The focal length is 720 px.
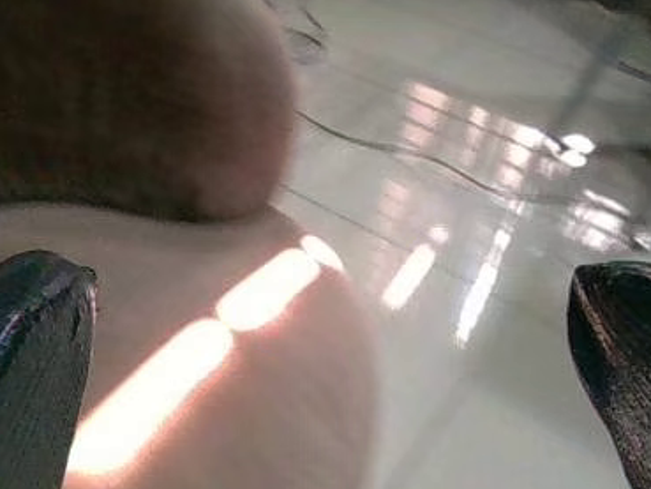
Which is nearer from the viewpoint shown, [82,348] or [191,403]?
[82,348]

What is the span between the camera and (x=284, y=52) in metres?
0.690

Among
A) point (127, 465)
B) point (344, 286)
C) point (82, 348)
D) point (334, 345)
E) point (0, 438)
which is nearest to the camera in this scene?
point (0, 438)

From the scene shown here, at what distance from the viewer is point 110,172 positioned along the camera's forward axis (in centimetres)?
70.8

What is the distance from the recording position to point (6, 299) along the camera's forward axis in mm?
77

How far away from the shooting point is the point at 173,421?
1.683 ft

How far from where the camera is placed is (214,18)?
0.641 metres

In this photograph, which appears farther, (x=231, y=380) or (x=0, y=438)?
(x=231, y=380)

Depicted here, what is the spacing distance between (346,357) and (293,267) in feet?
0.365

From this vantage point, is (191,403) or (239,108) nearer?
(191,403)

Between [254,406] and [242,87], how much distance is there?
0.961ft

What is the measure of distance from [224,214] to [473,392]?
0.551 metres

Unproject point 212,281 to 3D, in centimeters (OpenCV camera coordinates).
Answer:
(-10.4, 3.4, 64.8)

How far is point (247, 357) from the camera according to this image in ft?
1.894

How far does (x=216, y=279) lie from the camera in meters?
0.652

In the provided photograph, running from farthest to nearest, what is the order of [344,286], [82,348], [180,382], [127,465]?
[344,286] > [180,382] > [127,465] > [82,348]

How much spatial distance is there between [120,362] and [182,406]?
64 millimetres

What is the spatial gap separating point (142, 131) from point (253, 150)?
10.8cm

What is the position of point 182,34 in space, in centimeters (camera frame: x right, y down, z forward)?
(-13.0, -18.9, 63.5)

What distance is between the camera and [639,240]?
145.9 centimetres

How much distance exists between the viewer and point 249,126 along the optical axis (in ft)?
2.224

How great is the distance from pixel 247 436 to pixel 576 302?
452mm

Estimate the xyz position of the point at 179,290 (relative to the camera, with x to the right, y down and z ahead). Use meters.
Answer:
(-0.131, 0.041, 0.630)
